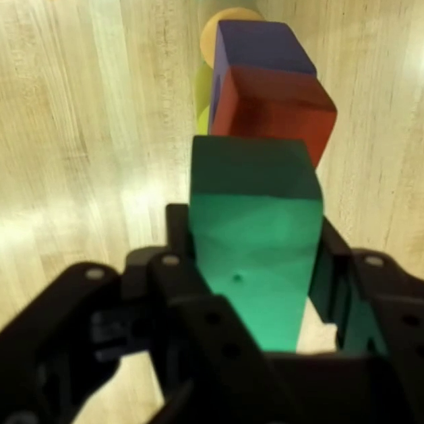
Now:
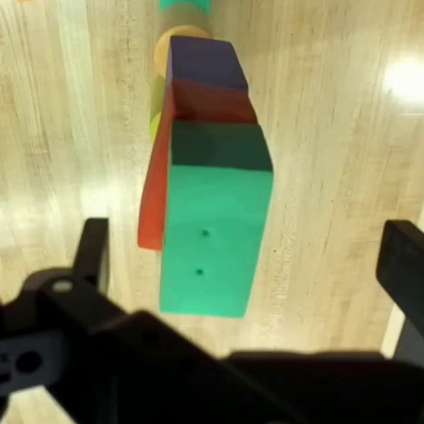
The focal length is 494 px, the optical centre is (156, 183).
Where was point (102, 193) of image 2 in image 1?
[143, 194]
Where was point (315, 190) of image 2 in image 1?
[373, 181]
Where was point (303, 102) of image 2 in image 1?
[357, 86]
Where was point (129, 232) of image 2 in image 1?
hidden
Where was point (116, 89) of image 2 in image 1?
[155, 84]
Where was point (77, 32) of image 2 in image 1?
[111, 27]
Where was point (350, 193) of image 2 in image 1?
[412, 183]
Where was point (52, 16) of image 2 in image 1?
[84, 11]
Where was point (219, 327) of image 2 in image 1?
hidden
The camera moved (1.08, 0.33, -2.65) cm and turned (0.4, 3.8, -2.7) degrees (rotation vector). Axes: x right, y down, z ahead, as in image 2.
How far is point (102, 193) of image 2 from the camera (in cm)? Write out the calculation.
Same point in image 1: (143, 194)
Lens distortion: small
Without the rotation = (143, 194) rotated by (-0.4, -3.8, 2.7) degrees = (110, 196)
Shift in x = 110 - 102 = 8 px, too small to triangulate
Depth by eye ≈ 53.7 cm
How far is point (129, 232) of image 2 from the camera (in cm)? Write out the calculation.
Same point in image 1: hidden, so can't triangulate
Depth by eye ≈ 56.4 cm
